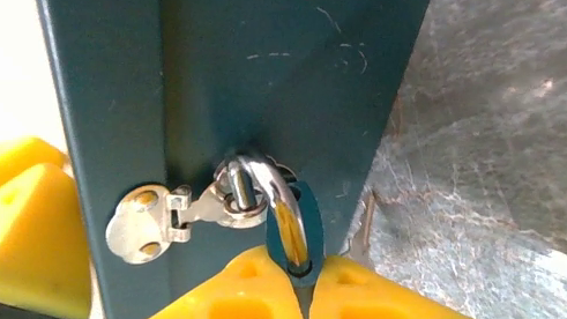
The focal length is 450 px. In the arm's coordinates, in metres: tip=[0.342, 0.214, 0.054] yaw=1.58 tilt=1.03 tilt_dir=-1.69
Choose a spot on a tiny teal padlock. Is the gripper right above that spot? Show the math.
Tiny teal padlock: pixel (288, 239)
Going straight down, the gripper lands at: (439, 225)
Offset right in the picture ≈ 0.002 m
Offset up in the picture ≈ 0.013 m (measured parallel to the ground, though from here the point appears below the landing spot)
Picture right, in the arm's axes = (cos(yaw), sin(yaw)) = (cos(1.58), sin(1.58)) = (-0.009, 1.000)
Picture up, in the arm's axes = (-sin(yaw), cos(yaw)) = (-1.000, -0.009)
Move = offset right × picture right + offset up × picture up = 0.002 × (-0.009, 1.000) + 0.013 × (-1.000, -0.009) = (-0.013, 0.002) m
New position = tip + move = (0.342, 0.214) + (-0.013, 0.002) = (0.329, 0.216) m
Length of the move = √((-0.013)² + 0.002²) = 0.013 m
Lined up (within 0.02 m)? 0.013 < 0.02, so yes
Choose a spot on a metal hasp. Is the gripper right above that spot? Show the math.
Metal hasp: pixel (153, 222)
Going straight down, the gripper lands at: (439, 225)
Offset right in the picture ≈ -0.021 m
Offset up in the picture ≈ 0.010 m
Picture right, in the arm's axes = (cos(yaw), sin(yaw)) = (cos(1.58), sin(1.58)) = (-0.009, 1.000)
Picture up, in the arm's axes = (-sin(yaw), cos(yaw)) = (-1.000, -0.009)
Move = offset right × picture right + offset up × picture up = -0.021 × (-0.009, 1.000) + 0.010 × (-1.000, -0.009) = (-0.010, -0.021) m
New position = tip + move = (0.342, 0.214) + (-0.010, -0.021) = (0.332, 0.193) m
Length of the move = √((-0.010)² + (-0.021)²) = 0.023 m
Lined up (within 0.02 m)? 0.023 ≥ 0.02, so no
